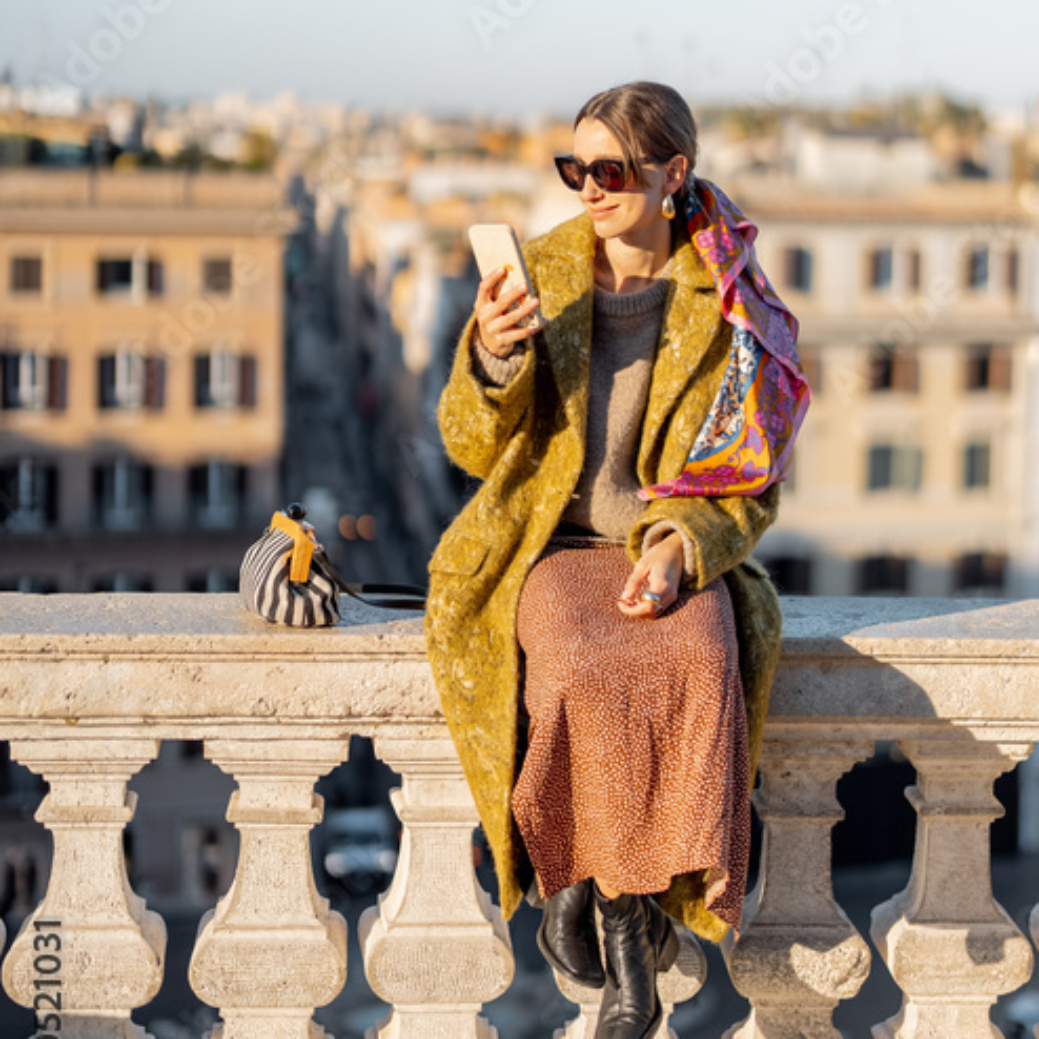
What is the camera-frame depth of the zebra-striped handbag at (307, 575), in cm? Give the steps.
Edge pixels: (276, 510), (419, 612)
Actual size across the view: about 27.5 cm
Size in pixels = sqrt((419 - 276)^2 + (612 - 510)^2) = 176 px
Focal length: about 1980 px
Depth = focal length * actual size / size in pixels = 1980 * 27.5 / 176 = 309.4 cm
